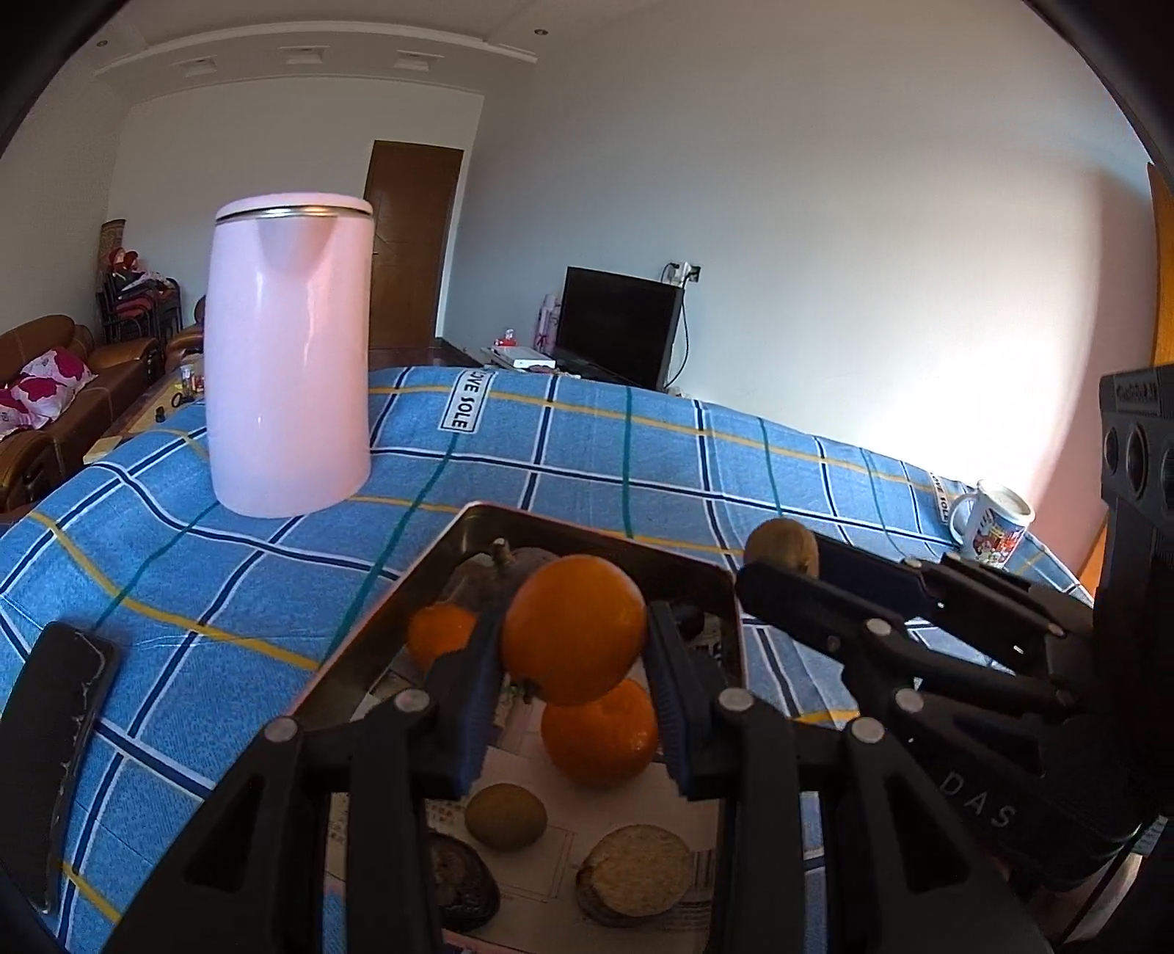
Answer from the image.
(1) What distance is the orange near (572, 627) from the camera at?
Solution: roughly 9.9cm
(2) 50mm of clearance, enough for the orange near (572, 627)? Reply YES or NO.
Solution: YES
